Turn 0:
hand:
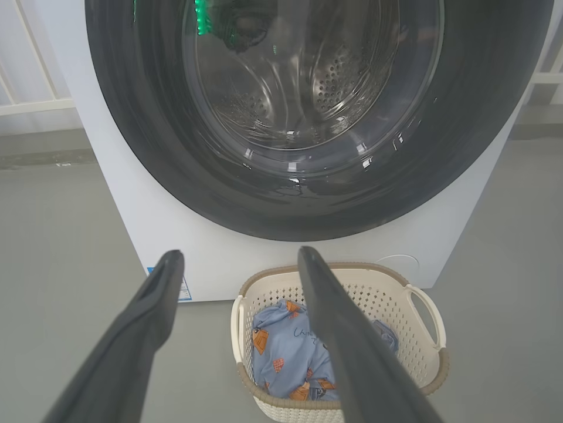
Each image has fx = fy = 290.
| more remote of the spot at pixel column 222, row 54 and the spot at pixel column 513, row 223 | The spot at pixel column 513, row 223 |
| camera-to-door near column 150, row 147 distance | 34 cm |
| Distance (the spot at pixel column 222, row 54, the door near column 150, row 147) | 14 cm |
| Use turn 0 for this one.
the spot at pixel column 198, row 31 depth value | 31 cm |
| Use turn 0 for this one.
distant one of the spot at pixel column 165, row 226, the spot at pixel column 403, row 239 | The spot at pixel column 403, row 239 |
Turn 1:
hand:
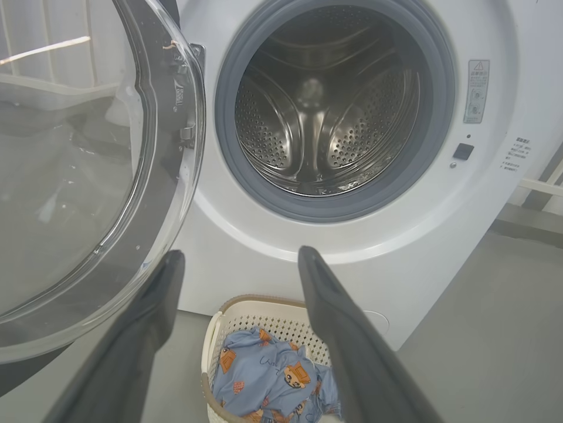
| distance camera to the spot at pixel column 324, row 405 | 48 cm |
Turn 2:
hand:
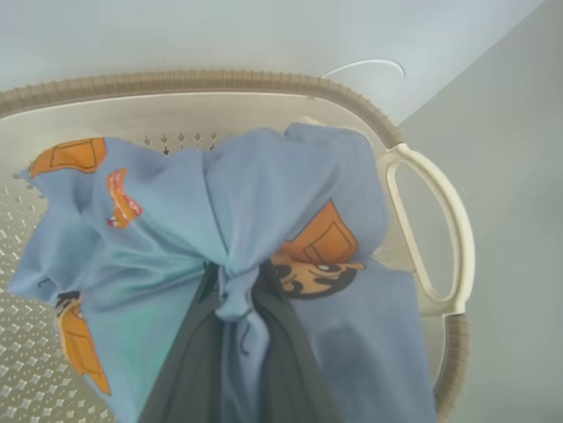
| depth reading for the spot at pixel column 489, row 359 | 34 cm |
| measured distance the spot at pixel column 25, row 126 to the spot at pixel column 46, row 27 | 5 cm |
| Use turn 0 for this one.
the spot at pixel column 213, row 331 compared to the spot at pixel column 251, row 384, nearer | The spot at pixel column 251, row 384 |
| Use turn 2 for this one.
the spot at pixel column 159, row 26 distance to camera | 13 cm |
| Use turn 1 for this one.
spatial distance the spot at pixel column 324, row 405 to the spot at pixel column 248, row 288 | 22 cm |
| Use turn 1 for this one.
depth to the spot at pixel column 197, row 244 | 49 cm |
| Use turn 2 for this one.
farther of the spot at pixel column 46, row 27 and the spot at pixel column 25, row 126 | The spot at pixel column 25, row 126 |
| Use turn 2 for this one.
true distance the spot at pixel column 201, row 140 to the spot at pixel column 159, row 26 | 8 cm |
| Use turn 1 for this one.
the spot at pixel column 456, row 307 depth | 84 cm |
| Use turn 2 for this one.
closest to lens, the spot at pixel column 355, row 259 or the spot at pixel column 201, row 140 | The spot at pixel column 355, row 259 |
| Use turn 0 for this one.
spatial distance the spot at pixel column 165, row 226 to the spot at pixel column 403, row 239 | 40 cm |
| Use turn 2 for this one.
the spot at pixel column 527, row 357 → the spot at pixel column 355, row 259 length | 38 cm |
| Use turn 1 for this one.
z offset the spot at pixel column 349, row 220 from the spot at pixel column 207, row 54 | 14 cm |
